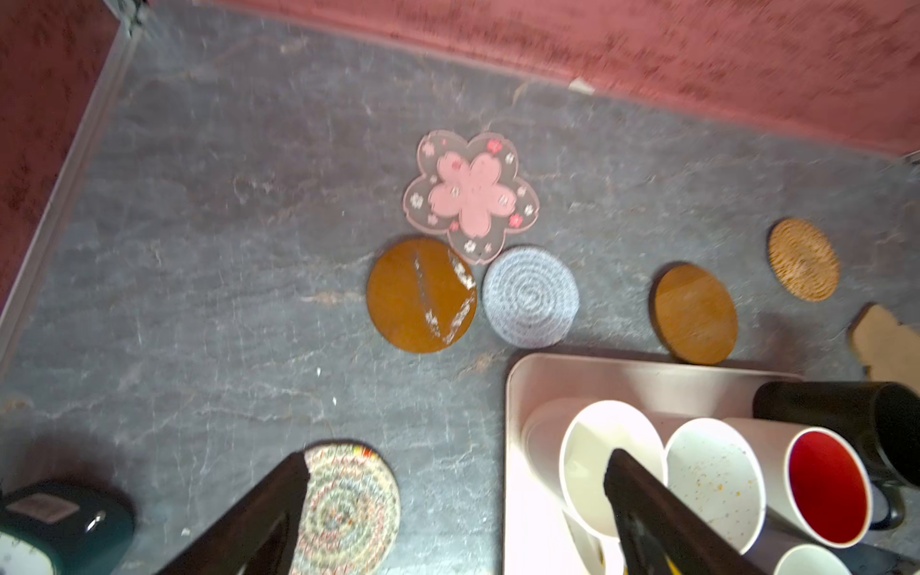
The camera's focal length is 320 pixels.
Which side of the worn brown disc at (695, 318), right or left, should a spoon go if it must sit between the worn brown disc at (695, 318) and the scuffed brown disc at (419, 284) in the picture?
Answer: Left.
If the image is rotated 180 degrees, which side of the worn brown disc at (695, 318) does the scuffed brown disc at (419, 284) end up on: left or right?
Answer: Right.
